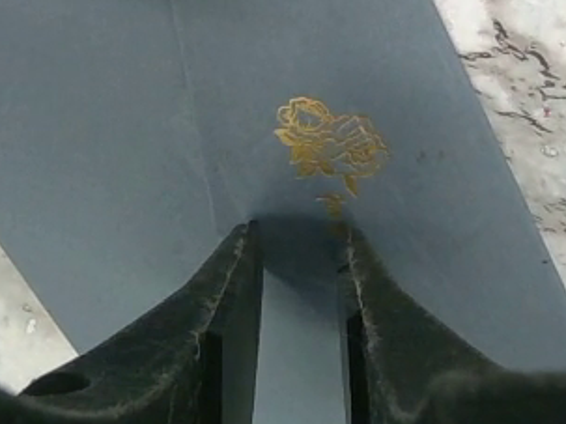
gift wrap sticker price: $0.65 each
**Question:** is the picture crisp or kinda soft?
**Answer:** kinda soft and a bit blurry

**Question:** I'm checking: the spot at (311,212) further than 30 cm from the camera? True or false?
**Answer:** False.

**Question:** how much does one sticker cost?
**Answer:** $0.65

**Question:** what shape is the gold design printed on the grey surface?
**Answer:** it's shaped like a pair of roses with leaves.

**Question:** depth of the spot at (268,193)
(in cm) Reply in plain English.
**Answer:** Approximately 15.2 cm.

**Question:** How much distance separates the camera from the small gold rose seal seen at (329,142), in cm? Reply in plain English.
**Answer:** I'd estimate 14.4 cm.

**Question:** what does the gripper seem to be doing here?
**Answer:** reaching toward a flat grey item, maybe to grasp it

